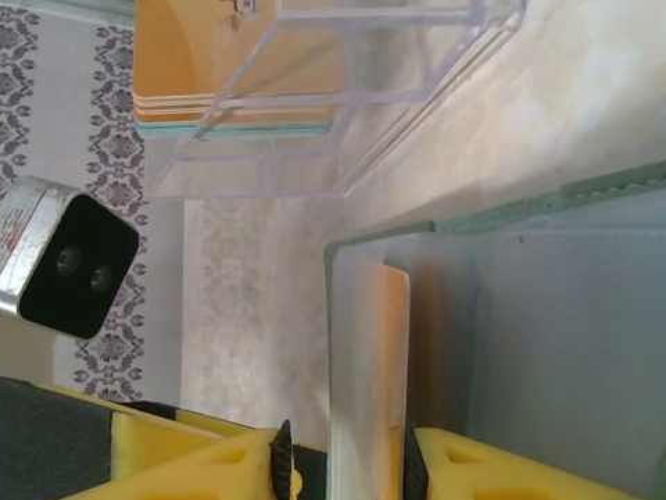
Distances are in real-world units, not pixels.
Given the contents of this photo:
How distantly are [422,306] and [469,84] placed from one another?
0.055 meters

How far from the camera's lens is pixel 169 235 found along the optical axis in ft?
2.148

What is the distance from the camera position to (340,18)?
0.107 m

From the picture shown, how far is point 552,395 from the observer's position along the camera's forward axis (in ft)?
0.317

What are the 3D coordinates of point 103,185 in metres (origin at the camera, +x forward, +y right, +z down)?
(0.641, -0.268, -0.075)

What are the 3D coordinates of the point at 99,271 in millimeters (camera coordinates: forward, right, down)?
(186, -79, 7)

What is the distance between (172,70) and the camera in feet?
0.460

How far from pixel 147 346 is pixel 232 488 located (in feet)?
1.925

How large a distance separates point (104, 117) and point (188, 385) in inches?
13.81

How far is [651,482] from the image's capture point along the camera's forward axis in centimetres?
7.8

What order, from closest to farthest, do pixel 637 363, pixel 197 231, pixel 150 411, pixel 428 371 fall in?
pixel 637 363, pixel 428 371, pixel 150 411, pixel 197 231

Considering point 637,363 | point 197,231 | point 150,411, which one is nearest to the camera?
point 637,363

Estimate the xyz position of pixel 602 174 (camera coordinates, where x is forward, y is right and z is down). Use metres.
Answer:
(0.088, 0.044, -0.012)

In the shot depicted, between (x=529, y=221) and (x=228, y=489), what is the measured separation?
2.82 inches

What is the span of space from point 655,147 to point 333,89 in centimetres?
8.0

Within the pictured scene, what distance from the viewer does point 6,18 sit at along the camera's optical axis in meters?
0.640

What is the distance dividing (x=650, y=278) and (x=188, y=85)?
113mm

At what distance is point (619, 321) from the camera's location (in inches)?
3.32

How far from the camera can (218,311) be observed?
1.286 ft

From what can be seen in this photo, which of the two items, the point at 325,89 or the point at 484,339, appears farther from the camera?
the point at 325,89

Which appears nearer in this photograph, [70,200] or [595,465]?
[595,465]

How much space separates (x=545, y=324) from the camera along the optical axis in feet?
0.324

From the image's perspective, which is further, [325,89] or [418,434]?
[325,89]
